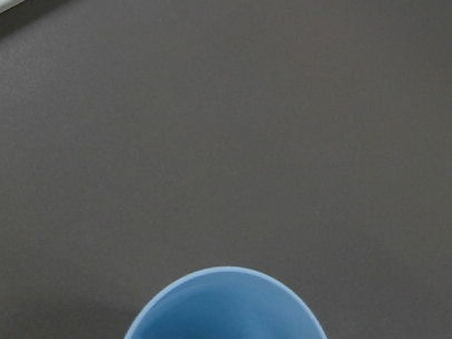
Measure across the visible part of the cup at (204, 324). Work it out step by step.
Real size: about 6.5 cm
Edge pixels: (131, 324), (320, 324)
Size in pixels = 320 - 131 = 189 px
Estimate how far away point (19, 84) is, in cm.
27.3
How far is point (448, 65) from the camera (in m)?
0.381
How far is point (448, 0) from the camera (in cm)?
41.3
